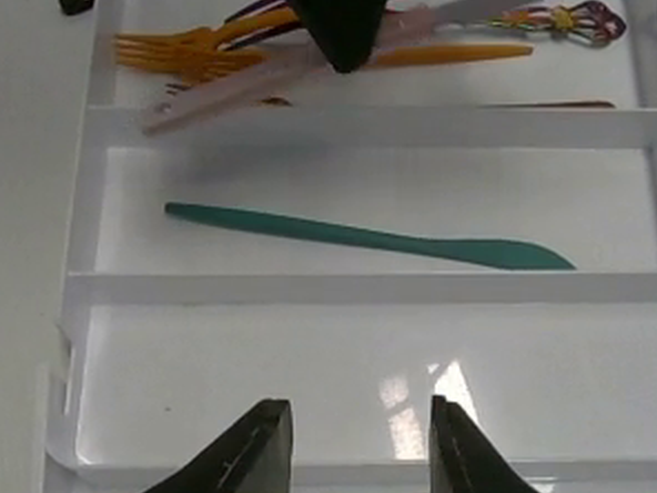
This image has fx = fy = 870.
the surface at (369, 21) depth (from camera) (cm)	30
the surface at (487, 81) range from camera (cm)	43
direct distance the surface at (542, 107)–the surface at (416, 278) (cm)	12
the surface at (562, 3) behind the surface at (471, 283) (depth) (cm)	8
